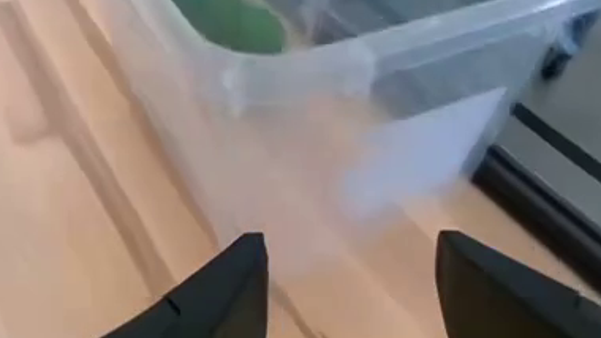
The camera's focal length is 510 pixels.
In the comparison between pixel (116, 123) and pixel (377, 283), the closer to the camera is pixel (377, 283).
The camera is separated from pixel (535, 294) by 75 millimetres.
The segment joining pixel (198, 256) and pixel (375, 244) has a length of 99 millimetres.
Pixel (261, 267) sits 90 millimetres from the camera.
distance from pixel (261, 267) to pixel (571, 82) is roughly 1973 millimetres
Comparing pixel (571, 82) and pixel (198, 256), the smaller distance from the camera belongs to pixel (198, 256).
